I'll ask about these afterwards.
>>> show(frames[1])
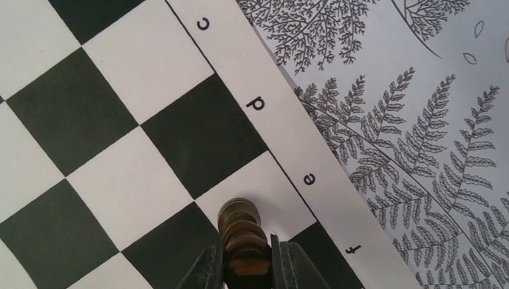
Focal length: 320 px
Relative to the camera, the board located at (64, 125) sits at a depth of 0.122 m.
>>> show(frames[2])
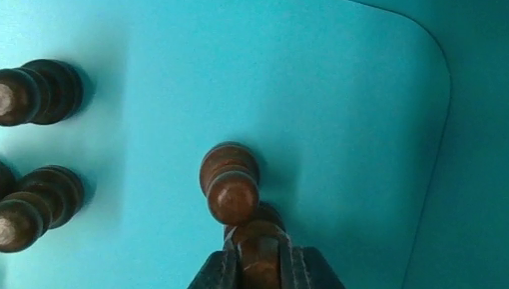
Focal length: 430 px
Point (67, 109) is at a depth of 0.101 m.
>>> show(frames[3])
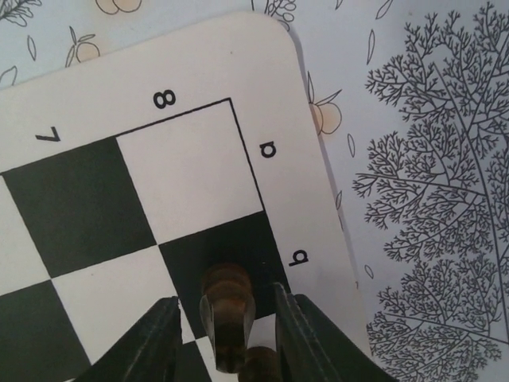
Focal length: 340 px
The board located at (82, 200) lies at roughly 0.103 m from the camera.
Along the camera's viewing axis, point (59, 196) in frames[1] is 0.125 m out.
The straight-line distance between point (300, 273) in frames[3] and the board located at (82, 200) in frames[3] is 0.075 m.
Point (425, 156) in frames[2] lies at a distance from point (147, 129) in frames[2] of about 0.076 m.
